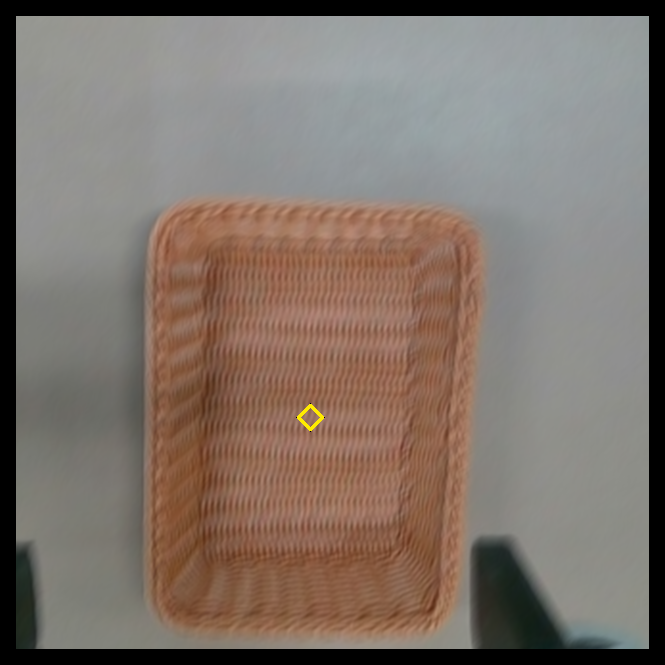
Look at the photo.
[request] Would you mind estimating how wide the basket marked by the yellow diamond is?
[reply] Approximately 9.4 inches
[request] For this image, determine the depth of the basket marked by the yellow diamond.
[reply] Approximately 24.0 inches
